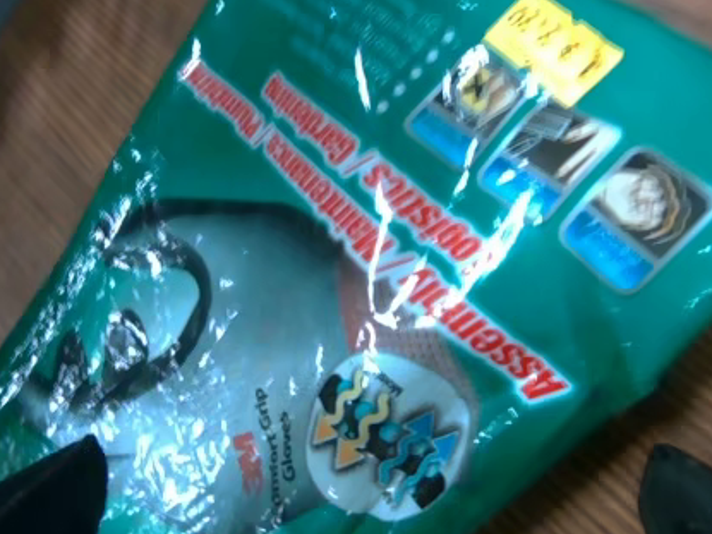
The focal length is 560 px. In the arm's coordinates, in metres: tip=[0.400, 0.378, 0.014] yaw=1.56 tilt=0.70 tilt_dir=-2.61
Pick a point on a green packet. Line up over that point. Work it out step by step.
Green packet: pixel (457, 188)
Where the gripper would land: (379, 467)
Error right in the picture ≈ 0.015 m
Error up in the picture ≈ 0.048 m
Picture right, in the arm's axes = (cos(yaw), sin(yaw)) = (cos(1.56), sin(1.56)) = (0.011, 1.000)
Picture up, in the arm's axes = (-sin(yaw), cos(yaw)) = (-1.000, 0.011)
Move = error right × picture right + error up × picture up = 0.015 × (0.011, 1.000) + 0.048 × (-1.000, 0.011) = (-0.048, 0.016) m
Goal = tip + move = (0.400, 0.378) + (-0.048, 0.016) = (0.352, 0.394) m
Distance to move = √((-0.048)² + 0.016²) = 0.051 m
Lined up before moving (within 0.02 m)? 0.051 ≥ 0.02, so no
